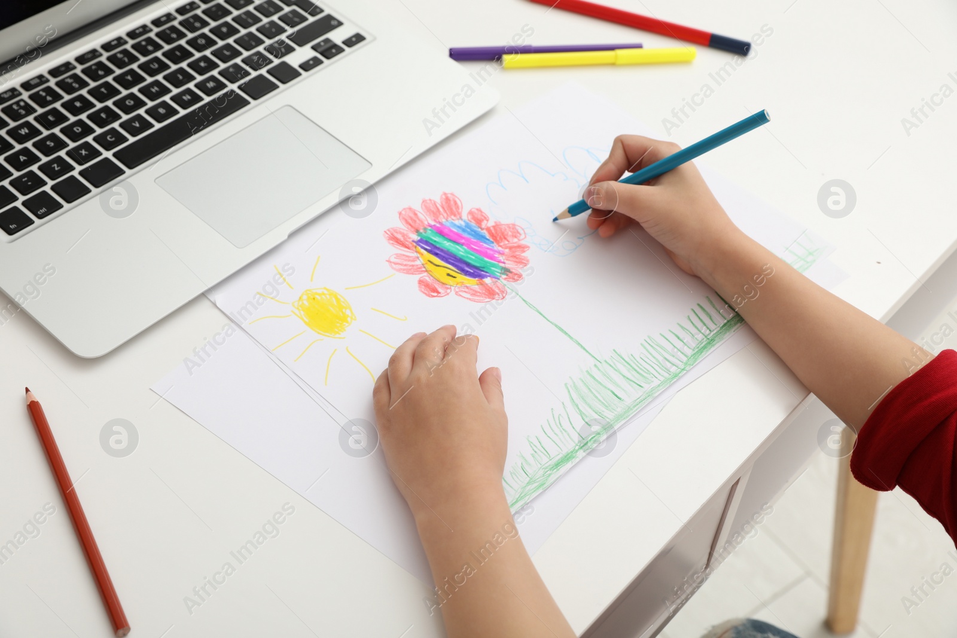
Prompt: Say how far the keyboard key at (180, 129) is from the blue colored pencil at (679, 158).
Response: They're about 12.6 in apart.

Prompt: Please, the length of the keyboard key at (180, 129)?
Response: Around 3.5 in, longest side.

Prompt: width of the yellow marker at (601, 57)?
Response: Close to 0.3 in.

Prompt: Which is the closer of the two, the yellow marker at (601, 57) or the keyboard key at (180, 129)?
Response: The nearer one is the keyboard key.

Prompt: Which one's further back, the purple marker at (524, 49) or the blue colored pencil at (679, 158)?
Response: The purple marker lies farther out.

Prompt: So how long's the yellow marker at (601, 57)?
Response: Around 5.8 in, longest side.

